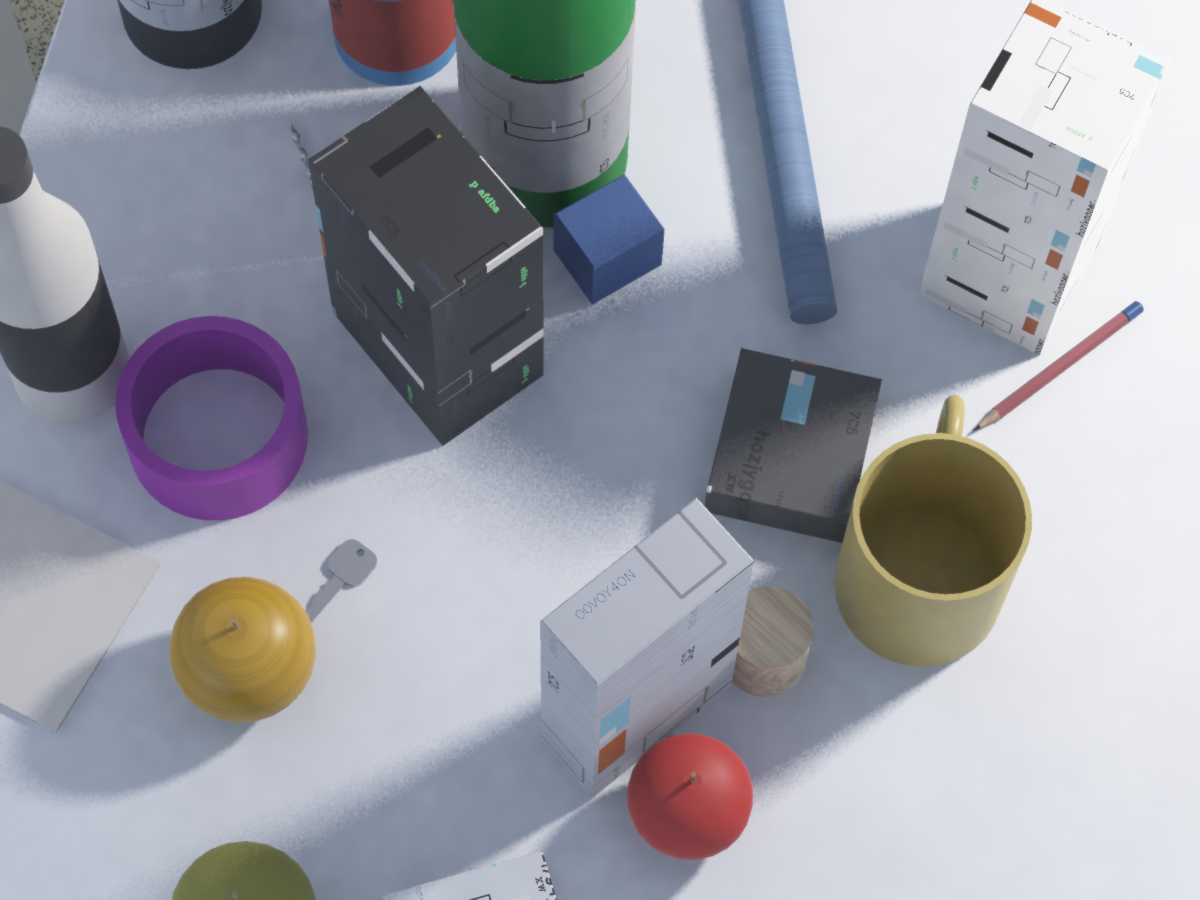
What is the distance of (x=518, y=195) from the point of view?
4.948ft

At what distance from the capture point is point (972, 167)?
138.6 centimetres

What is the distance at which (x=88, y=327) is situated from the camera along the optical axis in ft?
4.62

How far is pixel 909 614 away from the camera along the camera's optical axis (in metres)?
1.38

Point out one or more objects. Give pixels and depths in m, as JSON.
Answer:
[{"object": "box", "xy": [1039, 172], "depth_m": 1.358}]

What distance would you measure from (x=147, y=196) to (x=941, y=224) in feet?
1.37

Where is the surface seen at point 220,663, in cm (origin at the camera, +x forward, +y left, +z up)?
(137.8, 17.9, -10.1)

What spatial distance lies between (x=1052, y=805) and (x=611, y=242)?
0.36 m

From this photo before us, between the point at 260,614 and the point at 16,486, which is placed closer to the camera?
the point at 260,614

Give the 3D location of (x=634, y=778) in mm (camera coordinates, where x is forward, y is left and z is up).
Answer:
(1381, -16, -155)

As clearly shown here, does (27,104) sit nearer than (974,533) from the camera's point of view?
No

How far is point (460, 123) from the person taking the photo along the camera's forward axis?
1.51m

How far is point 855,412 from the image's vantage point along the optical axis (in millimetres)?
1468

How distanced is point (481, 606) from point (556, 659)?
0.17m

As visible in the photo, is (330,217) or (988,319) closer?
(330,217)

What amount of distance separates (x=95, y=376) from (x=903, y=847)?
461mm

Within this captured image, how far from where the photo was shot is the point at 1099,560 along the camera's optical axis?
147.0 cm

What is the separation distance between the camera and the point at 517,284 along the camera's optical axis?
1.38 m
